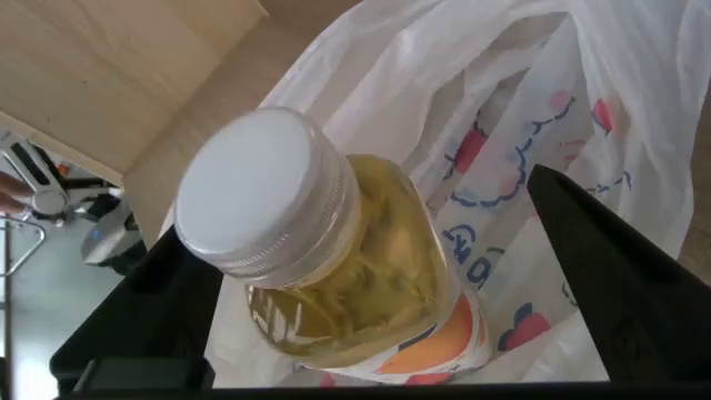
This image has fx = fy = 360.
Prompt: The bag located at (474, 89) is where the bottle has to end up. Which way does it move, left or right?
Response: right

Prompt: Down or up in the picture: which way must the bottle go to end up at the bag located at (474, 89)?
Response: up

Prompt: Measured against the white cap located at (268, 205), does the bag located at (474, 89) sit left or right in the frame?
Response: right

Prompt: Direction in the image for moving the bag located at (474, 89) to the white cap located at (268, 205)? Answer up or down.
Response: down

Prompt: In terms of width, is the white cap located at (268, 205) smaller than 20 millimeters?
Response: no

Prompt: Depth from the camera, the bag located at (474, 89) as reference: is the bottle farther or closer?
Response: closer

